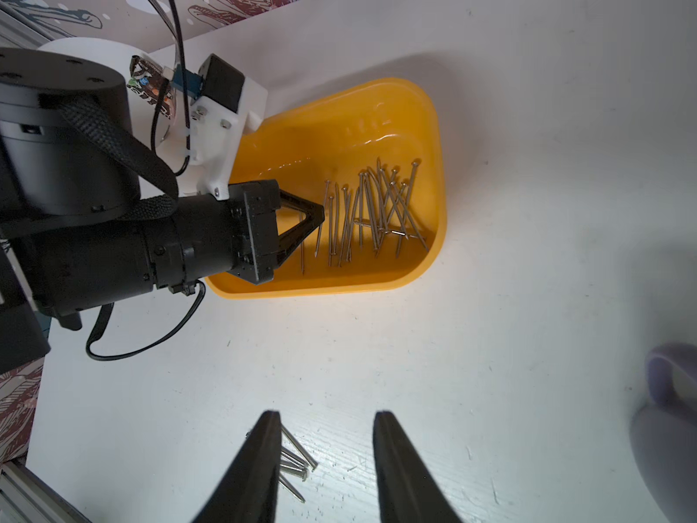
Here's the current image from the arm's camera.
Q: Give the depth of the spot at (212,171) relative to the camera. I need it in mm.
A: 204 millimeters.
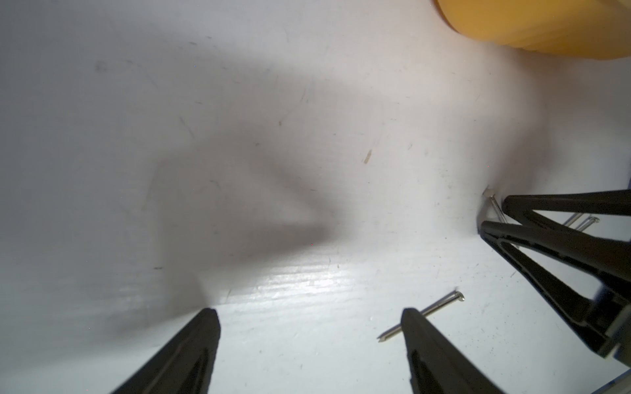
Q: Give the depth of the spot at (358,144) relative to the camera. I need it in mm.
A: 118 millimeters.
